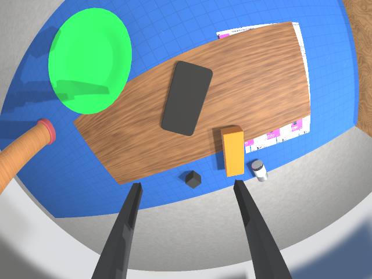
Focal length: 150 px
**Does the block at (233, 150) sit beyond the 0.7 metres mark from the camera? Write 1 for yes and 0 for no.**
0

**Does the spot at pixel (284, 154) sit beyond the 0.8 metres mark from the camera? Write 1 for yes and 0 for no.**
0

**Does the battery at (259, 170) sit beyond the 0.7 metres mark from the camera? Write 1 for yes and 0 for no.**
0

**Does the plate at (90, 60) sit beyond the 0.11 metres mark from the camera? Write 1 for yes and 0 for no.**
1

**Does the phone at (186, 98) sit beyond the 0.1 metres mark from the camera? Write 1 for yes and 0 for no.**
1

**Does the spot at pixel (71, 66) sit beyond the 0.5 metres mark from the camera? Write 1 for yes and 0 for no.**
0

